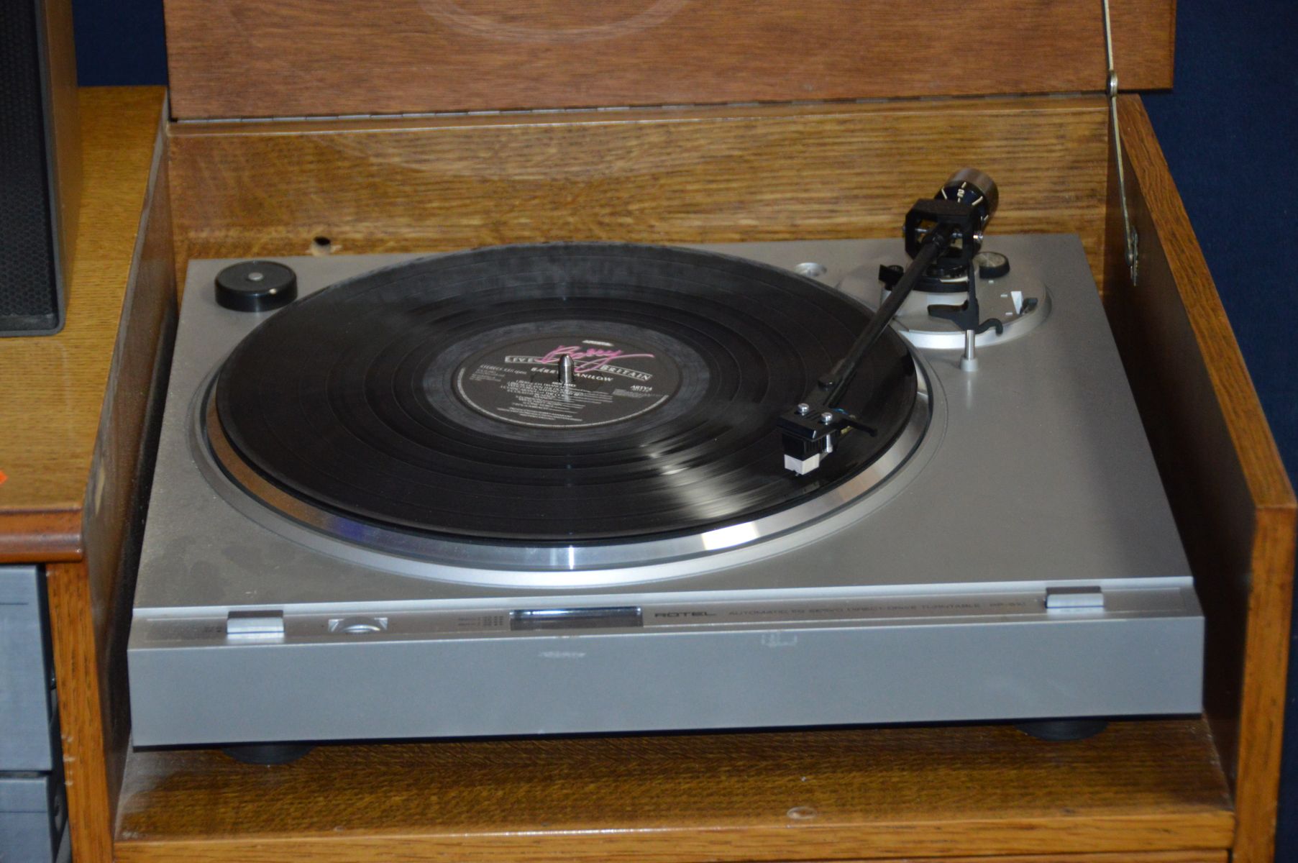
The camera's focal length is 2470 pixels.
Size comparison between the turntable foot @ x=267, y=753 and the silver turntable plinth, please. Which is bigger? the silver turntable plinth
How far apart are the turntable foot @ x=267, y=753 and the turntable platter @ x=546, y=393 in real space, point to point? 20.4 cm
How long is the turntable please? 40.6 cm
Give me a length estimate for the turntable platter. 31.2 cm
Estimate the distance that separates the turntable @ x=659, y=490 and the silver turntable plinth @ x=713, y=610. 6.6 cm
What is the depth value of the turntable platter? 109.4 cm
